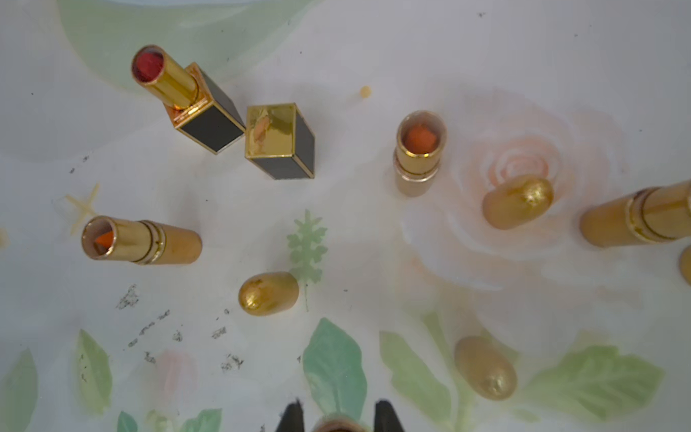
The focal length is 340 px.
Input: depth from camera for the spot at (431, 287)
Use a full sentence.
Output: The spot at (431, 287) lies at roughly 16.8 centimeters from the camera.
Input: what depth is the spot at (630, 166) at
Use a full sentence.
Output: By my estimate, the spot at (630, 166) is 16.2 centimeters from the camera.
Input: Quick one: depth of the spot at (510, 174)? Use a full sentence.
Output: Measured from the camera, the spot at (510, 174) is 16.9 centimeters away.
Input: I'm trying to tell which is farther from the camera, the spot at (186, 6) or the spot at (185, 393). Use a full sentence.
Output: As for the spot at (186, 6) and the spot at (185, 393), the farther away is the spot at (186, 6).
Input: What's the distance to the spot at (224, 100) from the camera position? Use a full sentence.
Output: Along the camera's viewing axis, the spot at (224, 100) is 17.3 centimeters out.
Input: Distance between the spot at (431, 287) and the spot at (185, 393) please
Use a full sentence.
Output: Taking depth into account, the spot at (431, 287) and the spot at (185, 393) are 14.0 centimeters apart.
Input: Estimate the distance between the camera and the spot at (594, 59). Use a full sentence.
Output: Along the camera's viewing axis, the spot at (594, 59) is 17.0 centimeters out.
